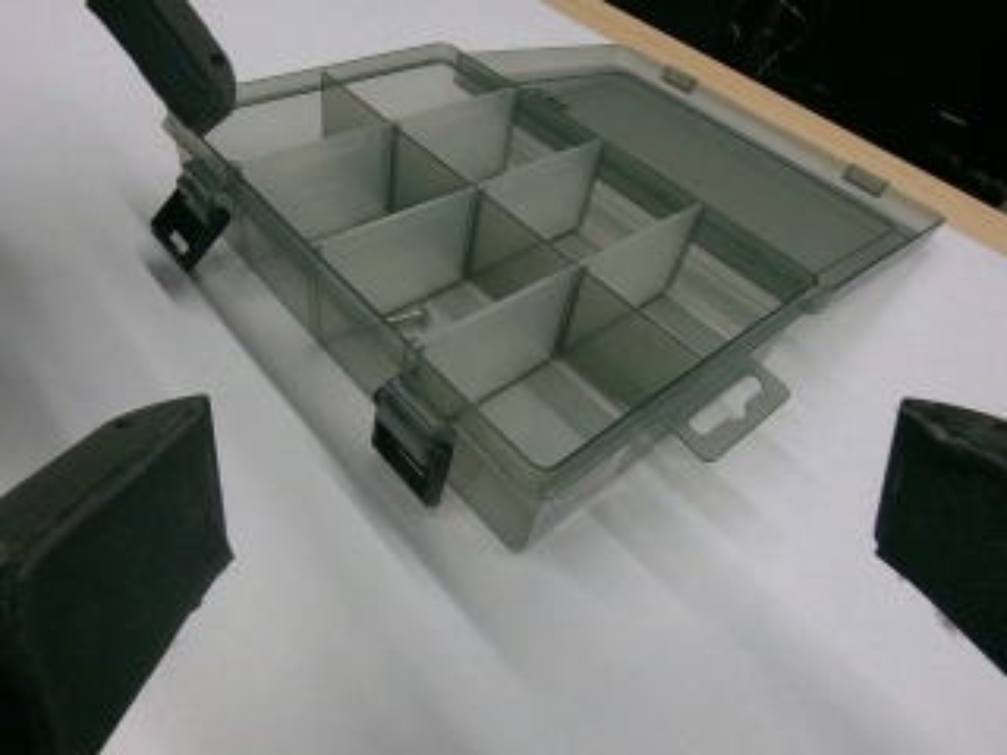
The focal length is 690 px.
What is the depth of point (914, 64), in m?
1.596
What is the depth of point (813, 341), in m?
0.263
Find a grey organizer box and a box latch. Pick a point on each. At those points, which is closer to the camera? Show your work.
Grey organizer box: at (533, 331), depth ≈ 21.3 cm
Box latch: at (410, 435), depth ≈ 17.6 cm
Comparison: 17.6 < 21.3
Answer: box latch
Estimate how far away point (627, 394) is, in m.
0.216
